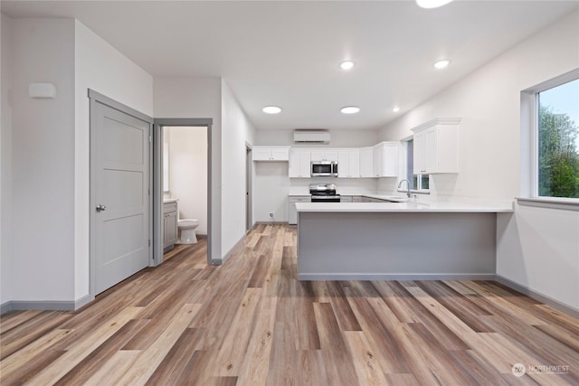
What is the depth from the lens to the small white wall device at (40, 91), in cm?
238.9
